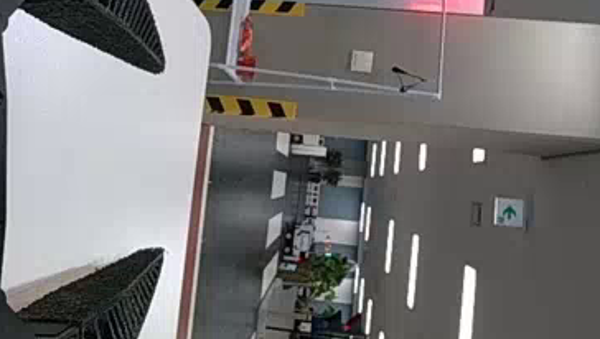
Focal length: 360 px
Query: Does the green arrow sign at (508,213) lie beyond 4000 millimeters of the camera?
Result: no
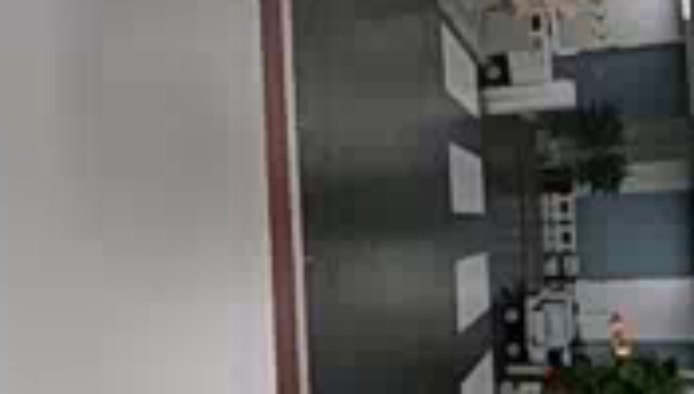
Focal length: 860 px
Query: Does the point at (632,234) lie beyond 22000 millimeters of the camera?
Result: no
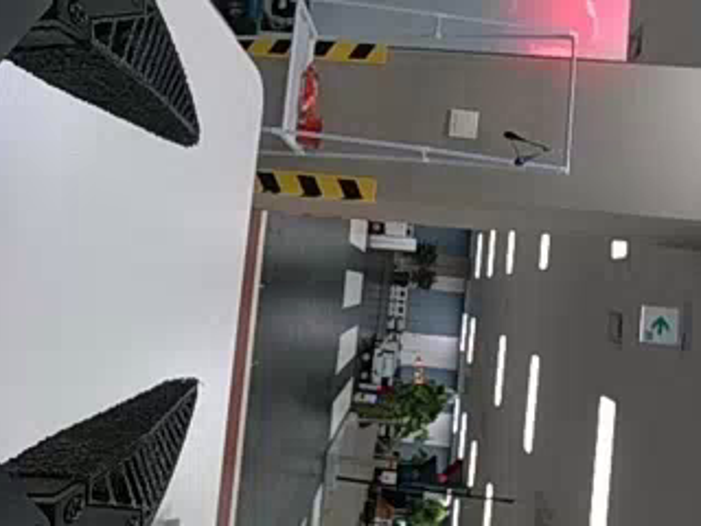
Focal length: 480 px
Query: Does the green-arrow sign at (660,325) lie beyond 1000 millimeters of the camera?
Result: yes
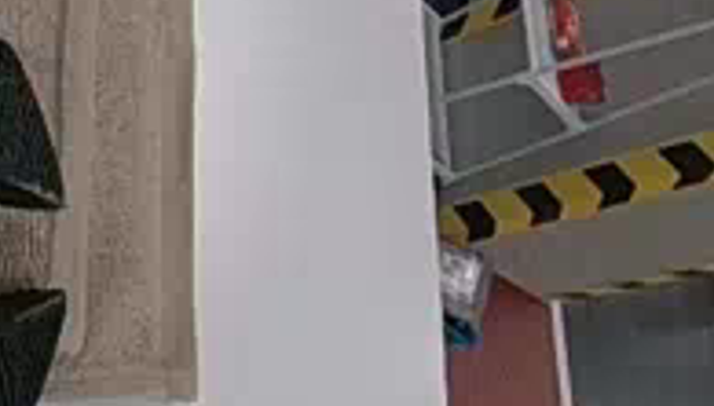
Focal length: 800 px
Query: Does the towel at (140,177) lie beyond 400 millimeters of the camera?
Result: no
